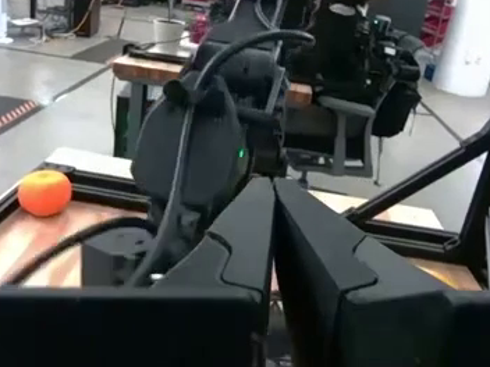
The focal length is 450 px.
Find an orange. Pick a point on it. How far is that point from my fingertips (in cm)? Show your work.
Where the fingertips would meet: pixel (279, 200), depth ≈ 11.0 cm
Orange: pixel (45, 186), depth ≈ 68.2 cm
Forward = object depth - fingertip depth = 68.2 - 11.0 = 57.2 cm
Right of the fingertips ≈ -30.3 cm
Down from the fingertips ≈ 8.0 cm
Straight-line distance = √(forward² + right² + down²) = √(57.2² + (-30.3)² + 8.0²) = 65.2 cm
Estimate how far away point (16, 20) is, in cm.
524.9
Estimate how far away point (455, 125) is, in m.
4.17
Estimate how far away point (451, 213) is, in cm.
263.5
